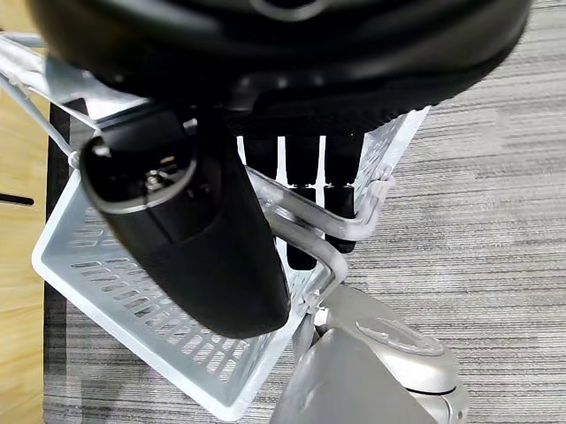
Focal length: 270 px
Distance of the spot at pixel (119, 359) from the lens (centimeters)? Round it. Roughly 60 centimeters from the viewpoint.
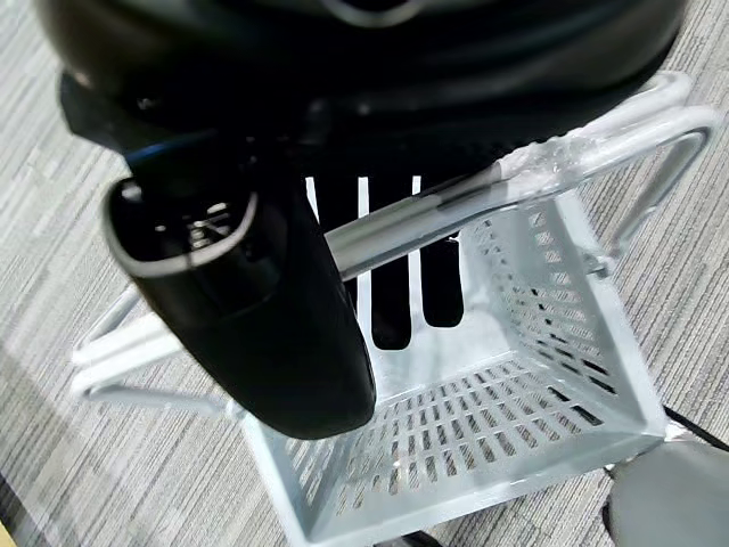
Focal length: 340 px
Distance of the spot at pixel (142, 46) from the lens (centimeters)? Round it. Roughly 4 centimeters from the viewpoint.
